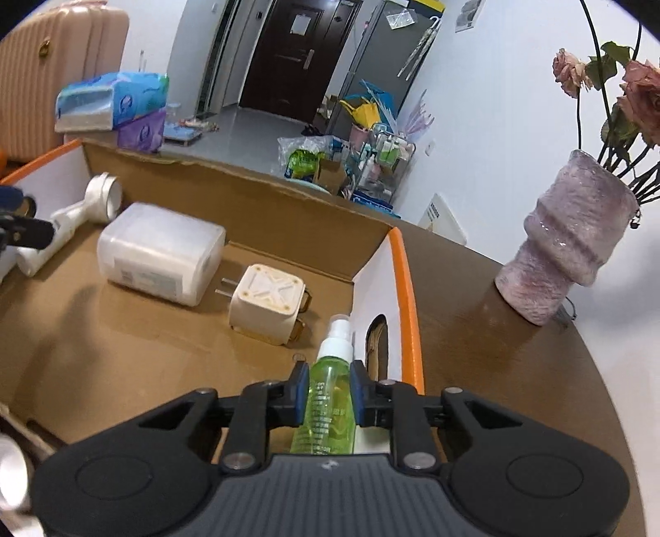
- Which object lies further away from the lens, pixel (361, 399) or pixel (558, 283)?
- pixel (558, 283)
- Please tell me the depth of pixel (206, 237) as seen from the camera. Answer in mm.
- about 199 mm
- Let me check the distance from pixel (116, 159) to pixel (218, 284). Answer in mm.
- about 166 mm
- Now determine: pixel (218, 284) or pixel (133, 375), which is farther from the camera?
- pixel (218, 284)
